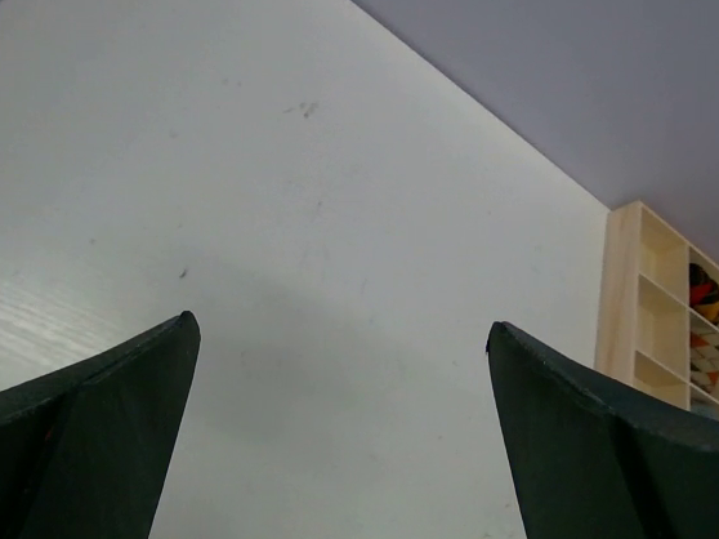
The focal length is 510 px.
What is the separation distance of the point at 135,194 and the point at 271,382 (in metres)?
0.19

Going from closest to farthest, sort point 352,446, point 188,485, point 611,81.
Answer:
point 188,485 → point 352,446 → point 611,81

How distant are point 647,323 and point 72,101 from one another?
71.8 centimetres

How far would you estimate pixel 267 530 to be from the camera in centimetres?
38.0

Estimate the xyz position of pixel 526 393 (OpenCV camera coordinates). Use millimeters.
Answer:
(38, 29, 115)

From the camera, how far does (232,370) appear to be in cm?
40.1

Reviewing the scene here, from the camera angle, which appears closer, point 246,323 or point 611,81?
point 246,323

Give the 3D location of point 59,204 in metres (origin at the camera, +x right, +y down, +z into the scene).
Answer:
(-0.222, -0.048, 0.372)

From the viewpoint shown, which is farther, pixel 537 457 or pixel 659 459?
pixel 537 457

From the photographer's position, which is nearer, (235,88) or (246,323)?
(246,323)

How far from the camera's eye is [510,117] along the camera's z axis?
2.160 ft

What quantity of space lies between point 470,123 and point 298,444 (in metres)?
0.43

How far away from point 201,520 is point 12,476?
333mm

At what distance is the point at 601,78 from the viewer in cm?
57.1

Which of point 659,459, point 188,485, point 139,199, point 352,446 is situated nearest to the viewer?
point 659,459

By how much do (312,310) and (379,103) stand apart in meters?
0.25

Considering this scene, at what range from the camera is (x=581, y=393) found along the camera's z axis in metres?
0.09

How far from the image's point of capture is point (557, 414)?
97 millimetres

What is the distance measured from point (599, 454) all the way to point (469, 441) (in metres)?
0.44

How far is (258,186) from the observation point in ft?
1.50

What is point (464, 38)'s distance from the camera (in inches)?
22.95

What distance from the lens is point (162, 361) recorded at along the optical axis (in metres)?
0.12

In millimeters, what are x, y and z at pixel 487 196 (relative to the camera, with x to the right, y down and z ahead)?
(154, -87, 605)
